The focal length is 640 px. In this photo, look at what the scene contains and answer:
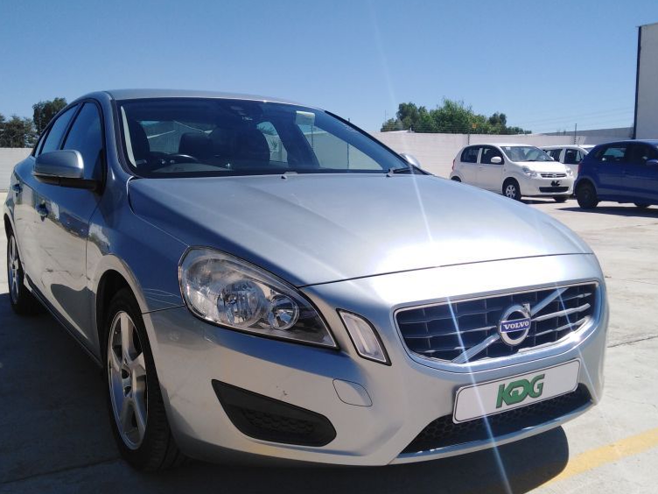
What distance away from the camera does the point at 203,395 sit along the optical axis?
193 cm

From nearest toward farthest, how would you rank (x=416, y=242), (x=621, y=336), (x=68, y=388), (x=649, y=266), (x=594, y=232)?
(x=416, y=242) → (x=68, y=388) → (x=621, y=336) → (x=649, y=266) → (x=594, y=232)

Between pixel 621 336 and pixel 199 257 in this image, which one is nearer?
pixel 199 257

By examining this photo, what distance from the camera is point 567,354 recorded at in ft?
7.02

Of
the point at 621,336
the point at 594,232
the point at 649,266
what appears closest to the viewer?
the point at 621,336

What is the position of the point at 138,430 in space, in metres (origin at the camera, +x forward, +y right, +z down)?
(2.36, -0.70, 0.68)

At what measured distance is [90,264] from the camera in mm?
2642

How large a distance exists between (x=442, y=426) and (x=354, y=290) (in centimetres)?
49

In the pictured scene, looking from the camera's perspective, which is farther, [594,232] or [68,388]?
[594,232]

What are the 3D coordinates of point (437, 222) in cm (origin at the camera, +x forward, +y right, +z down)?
(237, 40, -9)

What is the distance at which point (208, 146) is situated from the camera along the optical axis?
122 inches

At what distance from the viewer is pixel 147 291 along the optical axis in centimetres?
212

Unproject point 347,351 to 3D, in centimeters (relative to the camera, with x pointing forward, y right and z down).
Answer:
(180, 5, 30)

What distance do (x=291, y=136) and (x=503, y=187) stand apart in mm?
14269

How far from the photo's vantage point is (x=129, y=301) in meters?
2.26

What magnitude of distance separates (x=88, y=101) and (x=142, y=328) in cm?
192

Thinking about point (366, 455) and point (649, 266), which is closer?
point (366, 455)

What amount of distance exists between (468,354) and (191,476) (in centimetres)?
114

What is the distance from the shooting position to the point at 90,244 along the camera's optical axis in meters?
2.64

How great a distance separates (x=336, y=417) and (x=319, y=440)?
0.34 ft

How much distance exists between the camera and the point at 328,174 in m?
3.08

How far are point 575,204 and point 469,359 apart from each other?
1559 centimetres

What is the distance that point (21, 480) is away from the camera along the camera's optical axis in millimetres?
2320
